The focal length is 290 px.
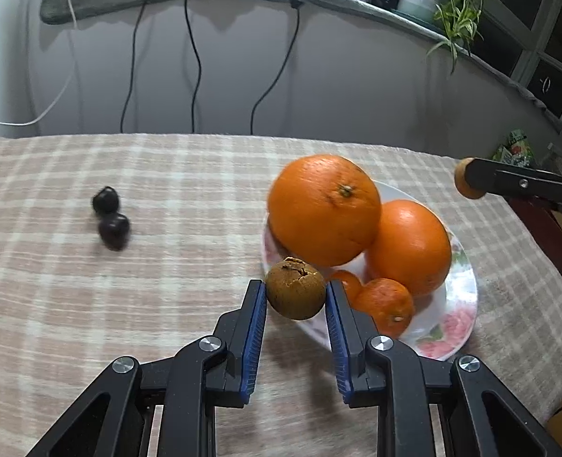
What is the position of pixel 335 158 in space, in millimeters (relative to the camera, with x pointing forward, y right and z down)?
(181, 35, -45)

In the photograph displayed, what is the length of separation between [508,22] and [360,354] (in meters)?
2.01

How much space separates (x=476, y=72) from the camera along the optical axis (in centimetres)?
49.5

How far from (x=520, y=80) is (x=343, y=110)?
183.6 cm

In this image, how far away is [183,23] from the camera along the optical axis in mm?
350

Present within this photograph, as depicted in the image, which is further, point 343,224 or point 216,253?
point 216,253

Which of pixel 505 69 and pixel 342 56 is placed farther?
pixel 505 69

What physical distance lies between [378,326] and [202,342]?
4.39 inches

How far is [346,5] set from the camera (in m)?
0.37

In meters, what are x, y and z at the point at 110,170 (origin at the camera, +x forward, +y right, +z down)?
(0.243, -0.166, -0.054)

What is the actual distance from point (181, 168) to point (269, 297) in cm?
19.7

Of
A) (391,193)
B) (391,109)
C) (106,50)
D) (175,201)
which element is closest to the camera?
(175,201)

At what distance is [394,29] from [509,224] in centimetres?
39.6

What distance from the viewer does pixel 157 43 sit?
0.36 metres

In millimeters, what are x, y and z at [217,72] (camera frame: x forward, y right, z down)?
(428, -110, -259)

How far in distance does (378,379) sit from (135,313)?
0.506ft

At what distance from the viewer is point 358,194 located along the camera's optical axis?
0.553 feet

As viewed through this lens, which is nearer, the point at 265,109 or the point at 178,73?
the point at 178,73

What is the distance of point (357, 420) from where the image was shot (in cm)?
14.5

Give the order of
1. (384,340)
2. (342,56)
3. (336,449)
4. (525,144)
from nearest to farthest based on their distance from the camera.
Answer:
(384,340), (336,449), (342,56), (525,144)

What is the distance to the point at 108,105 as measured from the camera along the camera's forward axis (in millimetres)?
415

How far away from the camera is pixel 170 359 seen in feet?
0.25

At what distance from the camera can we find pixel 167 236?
0.21 meters
